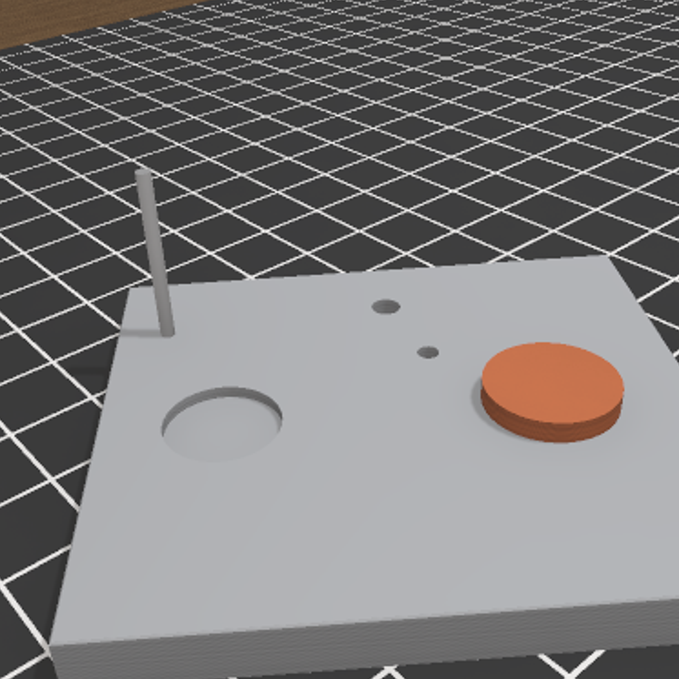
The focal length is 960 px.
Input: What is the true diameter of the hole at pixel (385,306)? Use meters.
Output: 0.010 m
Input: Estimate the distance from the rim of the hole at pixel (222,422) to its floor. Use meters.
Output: 0.004 m
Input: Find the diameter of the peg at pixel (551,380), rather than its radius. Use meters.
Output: 0.039 m
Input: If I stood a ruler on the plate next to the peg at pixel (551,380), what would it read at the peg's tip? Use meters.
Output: 0.007 m
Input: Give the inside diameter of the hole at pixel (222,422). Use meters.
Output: 0.035 m
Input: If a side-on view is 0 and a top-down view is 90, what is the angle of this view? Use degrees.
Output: 33 degrees
